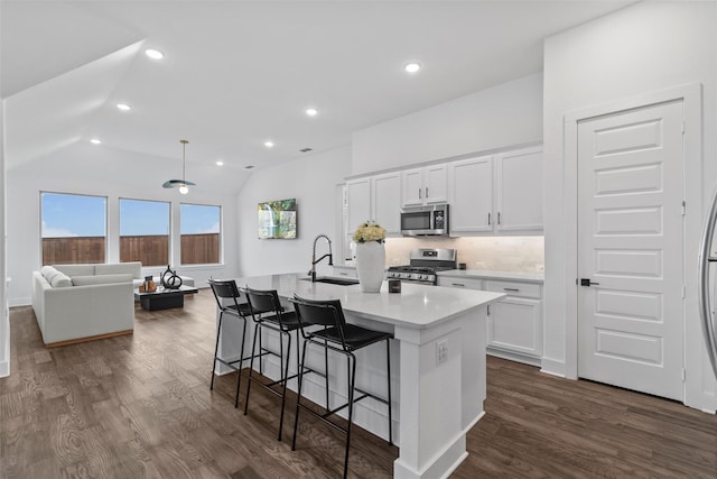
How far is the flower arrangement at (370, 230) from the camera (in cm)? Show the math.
Edges: (352, 236), (385, 234)
Real span ≈ 24.7 cm
Span in pixels = √((385 - 352)² + (236 - 234)²) = 33 px
Focal length ≈ 340 px
Distance from the camera = focal length · real span / span in pixels = 340 · 24.7 / 33 = 254.5 cm
